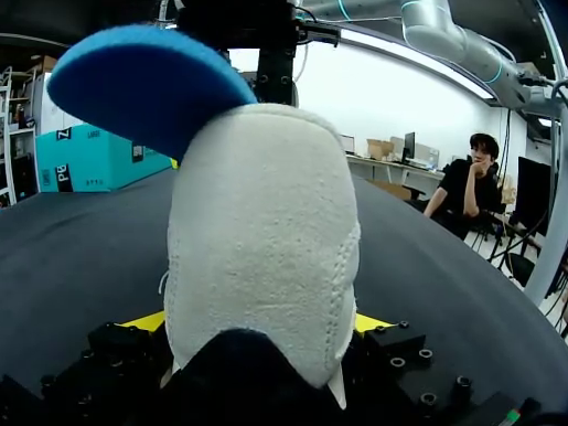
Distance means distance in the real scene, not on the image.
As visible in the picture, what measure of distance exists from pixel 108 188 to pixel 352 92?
3377mm

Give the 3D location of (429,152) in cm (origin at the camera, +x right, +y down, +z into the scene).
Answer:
(235.2, -97.3, 312.5)

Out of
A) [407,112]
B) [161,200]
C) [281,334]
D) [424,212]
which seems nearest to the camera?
[281,334]

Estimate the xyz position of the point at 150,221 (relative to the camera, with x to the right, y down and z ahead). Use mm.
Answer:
(-180, 10, 279)

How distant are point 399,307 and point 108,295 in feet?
0.777

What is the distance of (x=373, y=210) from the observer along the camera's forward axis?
1.424ft

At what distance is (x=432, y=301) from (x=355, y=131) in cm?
332.8

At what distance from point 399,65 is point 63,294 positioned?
163.83 inches

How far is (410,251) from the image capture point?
0.897 feet

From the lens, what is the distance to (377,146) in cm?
294.5

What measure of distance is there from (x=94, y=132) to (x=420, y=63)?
4100mm

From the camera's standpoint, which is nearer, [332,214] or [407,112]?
[332,214]

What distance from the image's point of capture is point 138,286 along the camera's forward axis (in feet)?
0.506

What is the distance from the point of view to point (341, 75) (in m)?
2.885

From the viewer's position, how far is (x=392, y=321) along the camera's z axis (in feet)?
0.496

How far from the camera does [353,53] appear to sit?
2.774 meters

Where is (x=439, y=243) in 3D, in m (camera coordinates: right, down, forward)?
(0.248, 0.044, 0.307)

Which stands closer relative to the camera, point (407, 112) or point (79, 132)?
point (79, 132)

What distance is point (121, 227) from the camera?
246mm

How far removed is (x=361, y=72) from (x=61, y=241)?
371.0 centimetres

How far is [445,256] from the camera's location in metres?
0.265

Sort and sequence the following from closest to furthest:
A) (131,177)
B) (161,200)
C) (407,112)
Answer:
(161,200) < (131,177) < (407,112)

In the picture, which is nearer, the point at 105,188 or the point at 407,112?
the point at 105,188
